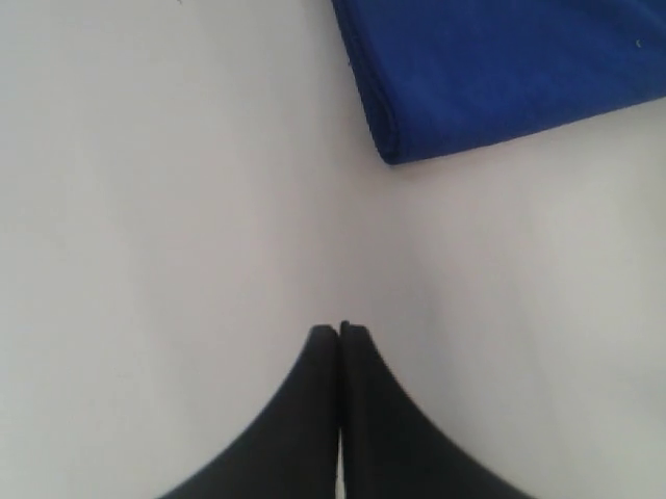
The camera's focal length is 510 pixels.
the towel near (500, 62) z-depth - 29.8 centimeters.
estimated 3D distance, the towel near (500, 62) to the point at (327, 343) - 24.8 centimeters.
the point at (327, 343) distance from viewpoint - 10.4 centimeters.
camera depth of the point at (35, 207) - 22.1 centimeters.
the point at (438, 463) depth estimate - 6.7 centimeters.
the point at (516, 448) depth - 27.5 centimeters.
